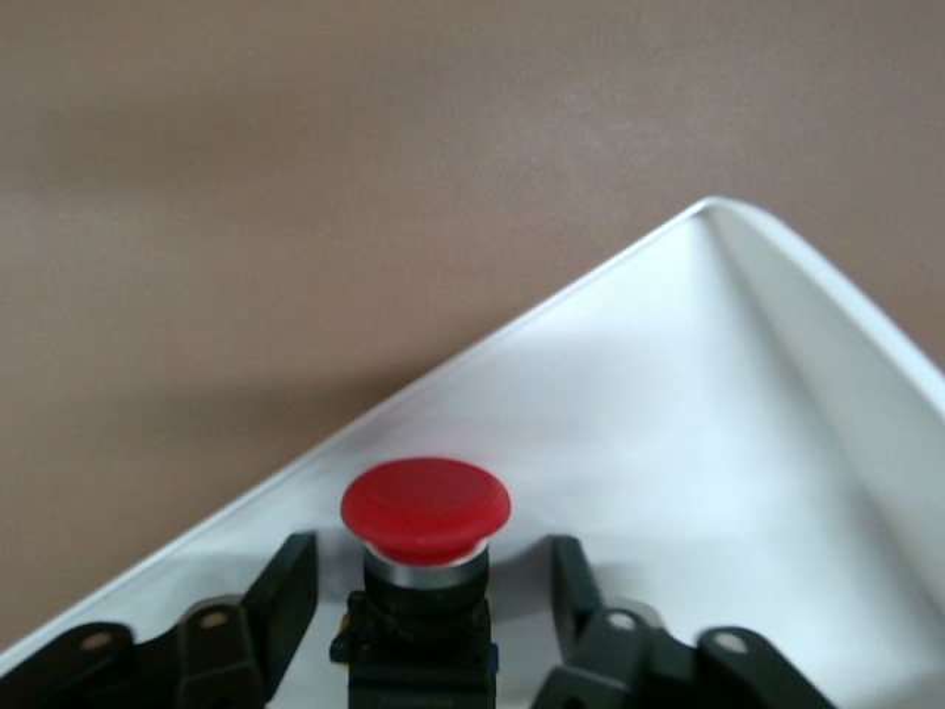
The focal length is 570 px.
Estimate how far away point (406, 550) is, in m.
0.135
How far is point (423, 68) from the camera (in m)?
0.274
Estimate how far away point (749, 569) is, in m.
0.190
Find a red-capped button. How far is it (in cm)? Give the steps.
Pixel: (424, 510)
Edges: (341, 511), (510, 511)
Span in the image = 510 - 341 = 169 px
True span: about 4.3 cm
Distance from the camera = focal length * true span / span in the image = 570 * 4.3 / 169 = 14.5 cm
